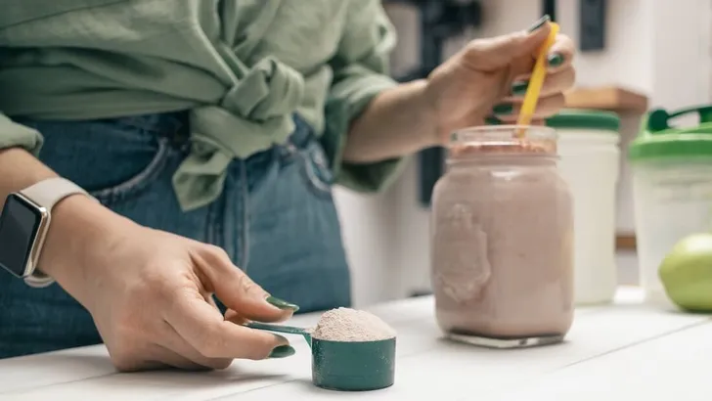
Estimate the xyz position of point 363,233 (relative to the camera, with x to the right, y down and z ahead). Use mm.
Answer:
(21, 96, 2309)

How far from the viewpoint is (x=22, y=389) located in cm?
45

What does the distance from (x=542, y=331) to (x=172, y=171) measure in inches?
13.5

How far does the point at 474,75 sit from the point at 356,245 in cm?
157

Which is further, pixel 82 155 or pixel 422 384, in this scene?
pixel 82 155

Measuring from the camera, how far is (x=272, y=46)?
722 mm

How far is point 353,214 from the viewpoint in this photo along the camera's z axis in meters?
2.30

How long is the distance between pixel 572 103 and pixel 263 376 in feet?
4.49

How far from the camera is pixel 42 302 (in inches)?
25.5

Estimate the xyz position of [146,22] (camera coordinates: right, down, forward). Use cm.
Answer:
(-17, -14, 62)

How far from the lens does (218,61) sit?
66cm

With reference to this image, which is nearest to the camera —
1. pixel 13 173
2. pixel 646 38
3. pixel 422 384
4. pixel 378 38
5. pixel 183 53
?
pixel 422 384

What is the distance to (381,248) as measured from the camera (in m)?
2.33

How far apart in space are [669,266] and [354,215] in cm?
160

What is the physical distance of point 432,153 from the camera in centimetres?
217

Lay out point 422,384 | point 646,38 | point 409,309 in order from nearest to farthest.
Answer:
point 422,384 → point 409,309 → point 646,38

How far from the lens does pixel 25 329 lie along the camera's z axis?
644mm

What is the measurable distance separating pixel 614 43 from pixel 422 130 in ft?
3.69

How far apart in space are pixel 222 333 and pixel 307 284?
1.17 ft

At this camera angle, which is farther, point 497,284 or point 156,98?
point 156,98

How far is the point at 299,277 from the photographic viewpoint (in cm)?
79

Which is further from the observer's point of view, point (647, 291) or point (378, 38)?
point (378, 38)

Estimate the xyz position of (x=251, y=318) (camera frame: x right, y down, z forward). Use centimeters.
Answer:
(-7, 7, 50)
